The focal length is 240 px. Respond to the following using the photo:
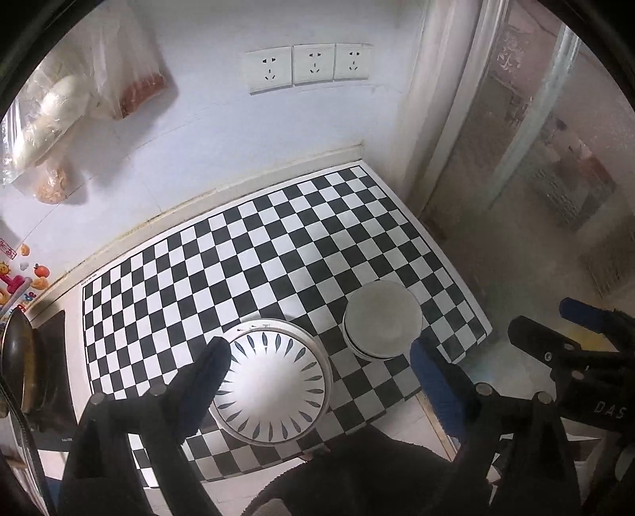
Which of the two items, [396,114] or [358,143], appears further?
[358,143]

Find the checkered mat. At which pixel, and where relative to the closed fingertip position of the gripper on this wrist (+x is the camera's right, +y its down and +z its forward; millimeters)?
[278, 246], offset (-81, -82, 362)

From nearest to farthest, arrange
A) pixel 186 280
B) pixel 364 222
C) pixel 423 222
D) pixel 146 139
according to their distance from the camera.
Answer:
pixel 146 139 < pixel 186 280 < pixel 364 222 < pixel 423 222

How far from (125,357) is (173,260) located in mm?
246

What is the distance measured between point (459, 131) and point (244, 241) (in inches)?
20.69

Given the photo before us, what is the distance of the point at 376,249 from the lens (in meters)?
0.493

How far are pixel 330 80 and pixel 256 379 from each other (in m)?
0.584

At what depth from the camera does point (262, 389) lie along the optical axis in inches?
13.59

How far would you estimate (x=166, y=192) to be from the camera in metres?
0.447

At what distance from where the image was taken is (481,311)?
429mm

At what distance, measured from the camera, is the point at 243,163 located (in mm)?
495

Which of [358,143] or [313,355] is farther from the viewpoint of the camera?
[358,143]

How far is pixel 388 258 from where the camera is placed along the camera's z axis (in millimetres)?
485

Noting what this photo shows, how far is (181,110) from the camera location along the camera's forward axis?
0.315m

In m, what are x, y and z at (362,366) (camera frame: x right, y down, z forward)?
(0.075, 0.165, 0.387)

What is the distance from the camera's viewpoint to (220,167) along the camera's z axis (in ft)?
1.553

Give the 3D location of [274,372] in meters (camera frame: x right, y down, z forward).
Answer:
(-0.070, 0.163, 0.360)

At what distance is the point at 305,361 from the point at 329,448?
0.536ft

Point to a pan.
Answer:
(16, 357)
